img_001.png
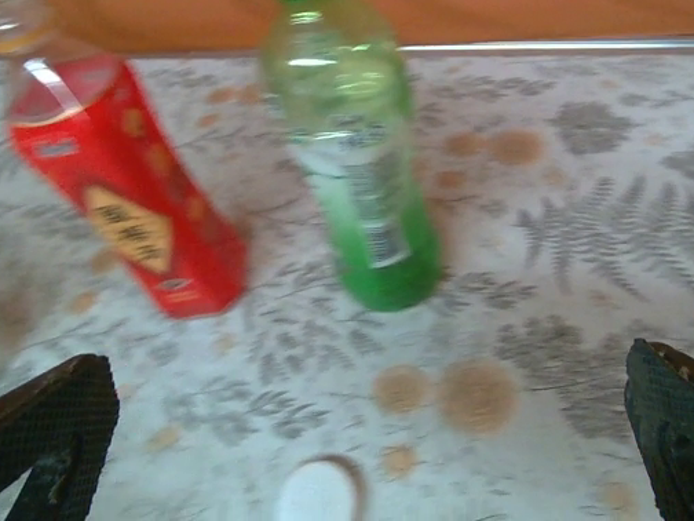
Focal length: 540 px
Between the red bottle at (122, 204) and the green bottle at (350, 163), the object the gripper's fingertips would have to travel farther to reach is the red bottle.
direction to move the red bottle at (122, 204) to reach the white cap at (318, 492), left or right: right
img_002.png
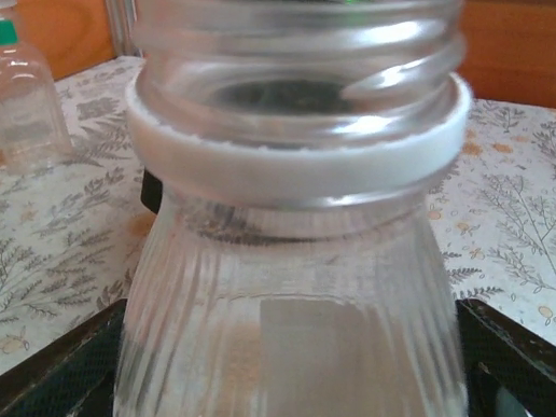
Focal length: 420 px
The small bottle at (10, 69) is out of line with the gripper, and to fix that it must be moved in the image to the right.
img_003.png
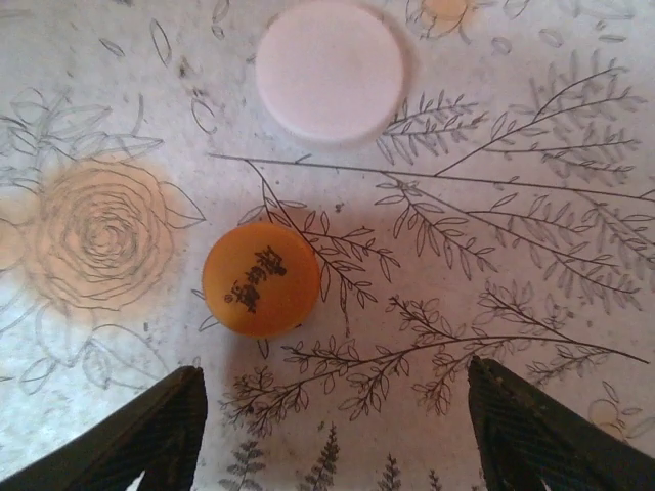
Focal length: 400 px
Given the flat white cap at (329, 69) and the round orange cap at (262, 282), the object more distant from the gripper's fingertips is the flat white cap.
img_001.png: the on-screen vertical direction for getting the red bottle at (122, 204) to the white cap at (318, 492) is down
